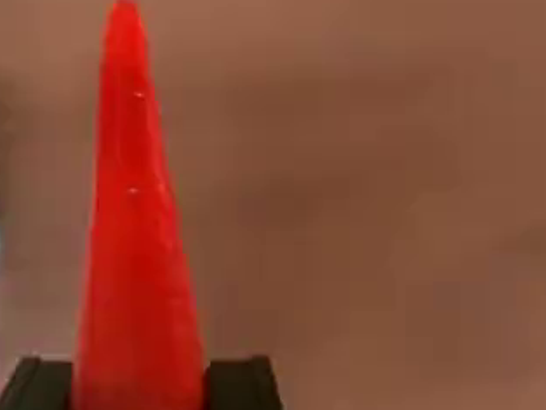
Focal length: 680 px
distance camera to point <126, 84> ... 19.5 centimeters
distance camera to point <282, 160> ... 53.0 centimeters
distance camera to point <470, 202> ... 56.3 centimeters
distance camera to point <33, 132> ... 49.6 centimeters
